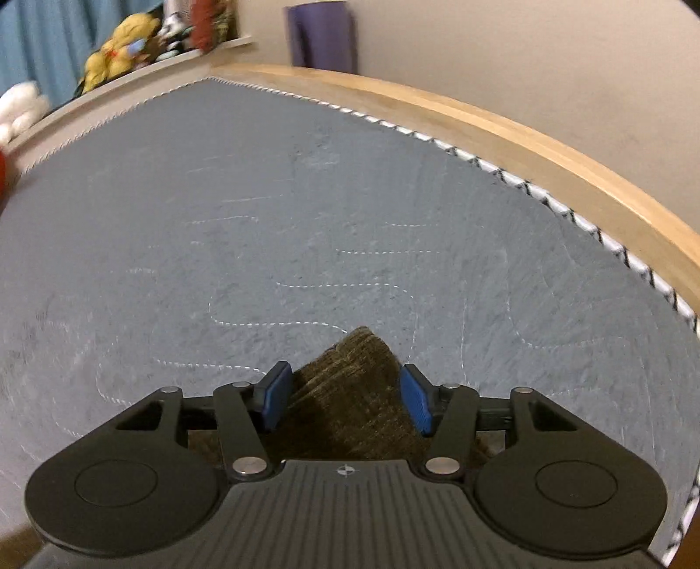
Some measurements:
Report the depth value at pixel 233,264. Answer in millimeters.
~227 mm

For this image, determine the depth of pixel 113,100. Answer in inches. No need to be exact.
~31 in

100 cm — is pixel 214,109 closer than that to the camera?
Yes

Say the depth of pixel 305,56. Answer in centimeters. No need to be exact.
~81 cm

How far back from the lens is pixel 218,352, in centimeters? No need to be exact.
~18 cm

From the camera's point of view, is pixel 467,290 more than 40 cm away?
No

